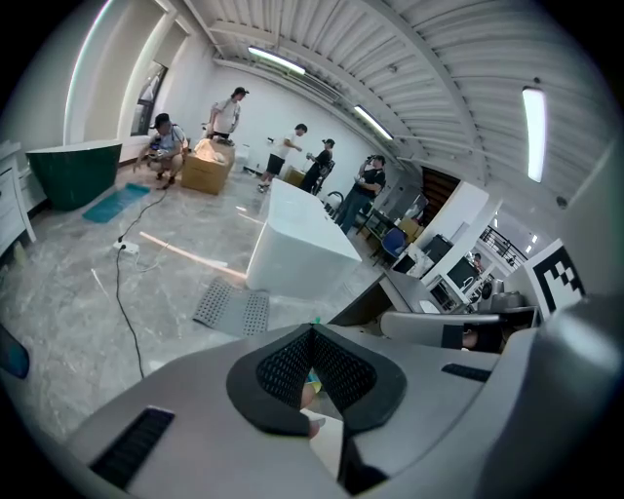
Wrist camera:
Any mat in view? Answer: Yes
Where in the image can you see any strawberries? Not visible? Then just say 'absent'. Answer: absent
